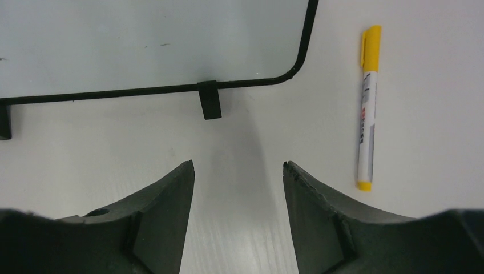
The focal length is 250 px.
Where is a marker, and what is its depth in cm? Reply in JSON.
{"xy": [372, 35], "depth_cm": 21.2}
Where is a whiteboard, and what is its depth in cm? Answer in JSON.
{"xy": [86, 45], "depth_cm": 13.9}
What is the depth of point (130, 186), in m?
0.19
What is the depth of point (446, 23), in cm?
23.2
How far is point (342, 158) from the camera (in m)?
0.21
